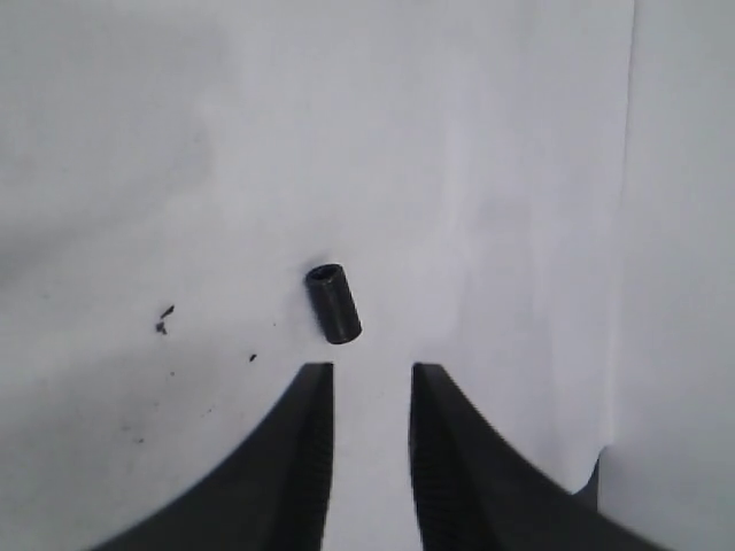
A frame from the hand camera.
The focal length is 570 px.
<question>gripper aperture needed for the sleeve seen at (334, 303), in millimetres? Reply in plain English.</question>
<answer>The sleeve seen at (334, 303) is roughly 18 millimetres across.</answer>
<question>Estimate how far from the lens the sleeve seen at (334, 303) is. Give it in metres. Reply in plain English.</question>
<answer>Seen from the camera, the sleeve seen at (334, 303) lies at a depth of 0.245 metres.</answer>
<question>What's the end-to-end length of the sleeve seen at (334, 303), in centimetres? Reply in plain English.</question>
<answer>The longest side of the sleeve seen at (334, 303) is approximately 3.6 centimetres.</answer>
